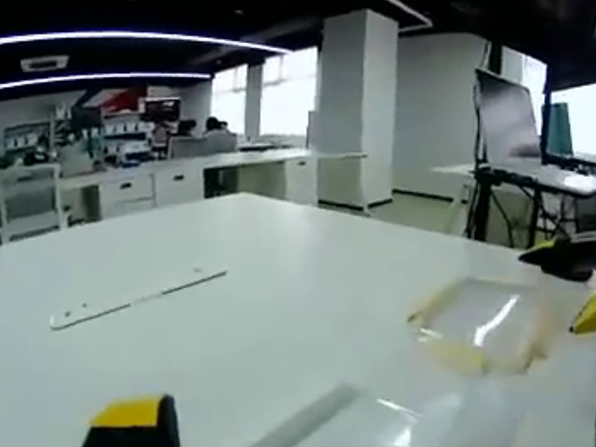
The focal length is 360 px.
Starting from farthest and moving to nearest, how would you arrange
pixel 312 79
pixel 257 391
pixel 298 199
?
pixel 312 79 > pixel 298 199 > pixel 257 391

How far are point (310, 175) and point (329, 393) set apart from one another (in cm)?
303.7

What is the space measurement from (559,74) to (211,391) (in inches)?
64.96

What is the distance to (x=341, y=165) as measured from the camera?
4351 mm

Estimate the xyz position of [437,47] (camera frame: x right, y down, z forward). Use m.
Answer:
(1.853, -2.546, 4.422)

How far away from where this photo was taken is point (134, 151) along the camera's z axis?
6099 millimetres

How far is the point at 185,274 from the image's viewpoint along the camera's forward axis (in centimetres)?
56.9

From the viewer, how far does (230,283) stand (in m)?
0.538

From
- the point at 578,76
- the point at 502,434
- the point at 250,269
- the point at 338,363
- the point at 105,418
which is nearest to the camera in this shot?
the point at 105,418

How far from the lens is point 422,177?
4.897 metres

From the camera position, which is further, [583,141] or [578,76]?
[583,141]

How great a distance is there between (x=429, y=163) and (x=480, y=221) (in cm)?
420.6

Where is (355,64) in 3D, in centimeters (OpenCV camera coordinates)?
(62.3, -195.2, 408.9)

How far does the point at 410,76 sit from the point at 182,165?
3.660 metres

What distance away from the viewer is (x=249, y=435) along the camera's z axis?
24.6cm

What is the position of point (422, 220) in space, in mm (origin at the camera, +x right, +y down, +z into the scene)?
(1349, -41, 3780)

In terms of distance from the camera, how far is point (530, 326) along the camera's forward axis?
0.351 m

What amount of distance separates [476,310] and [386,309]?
117mm

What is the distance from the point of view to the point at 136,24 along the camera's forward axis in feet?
13.558

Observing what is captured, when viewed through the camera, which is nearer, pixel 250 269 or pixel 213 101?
pixel 250 269

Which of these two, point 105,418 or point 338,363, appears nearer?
point 105,418

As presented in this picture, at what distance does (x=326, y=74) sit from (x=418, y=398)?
4654mm

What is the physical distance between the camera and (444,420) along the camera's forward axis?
0.241 m
